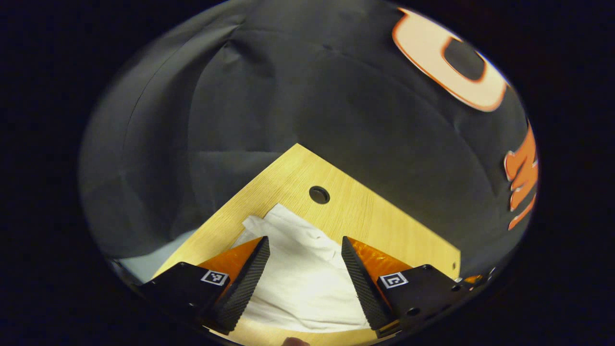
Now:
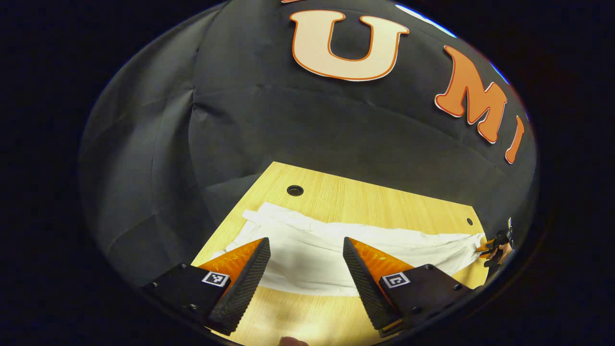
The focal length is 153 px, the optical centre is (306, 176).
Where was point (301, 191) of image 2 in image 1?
[326, 198]
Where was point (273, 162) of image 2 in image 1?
[296, 144]
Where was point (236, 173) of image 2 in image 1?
[242, 144]
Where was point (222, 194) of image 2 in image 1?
[217, 167]
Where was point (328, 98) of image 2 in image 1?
[419, 99]
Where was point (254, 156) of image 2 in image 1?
[278, 131]
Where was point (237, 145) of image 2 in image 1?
[261, 109]
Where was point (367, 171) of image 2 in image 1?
[403, 195]
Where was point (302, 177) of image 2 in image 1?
[329, 177]
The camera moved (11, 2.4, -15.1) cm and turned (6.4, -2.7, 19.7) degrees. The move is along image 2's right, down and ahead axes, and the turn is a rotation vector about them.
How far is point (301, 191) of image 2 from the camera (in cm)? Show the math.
Match in image 1: (326, 198)
Lens distortion: small
Without the rotation = (326, 198) rotated by (-6.4, 2.7, -19.7) degrees = (343, 206)
Disparity in x = 343 - 301 = 42 px
Pixels from centre = 343 - 306 = 37 px
Depth = (focal length × move right - pixels from centre × move ahead) / disparity = (153 × 11 - 37 × (-15.1)) / 42 = (1683 - (-558.7)) / 42 = 2241.7 / 42 = 53.4 cm
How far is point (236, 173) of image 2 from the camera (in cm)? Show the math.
Match in image 1: (242, 144)
Lens distortion: too large to triangulate
Depth by eye ≈ 59.3 cm
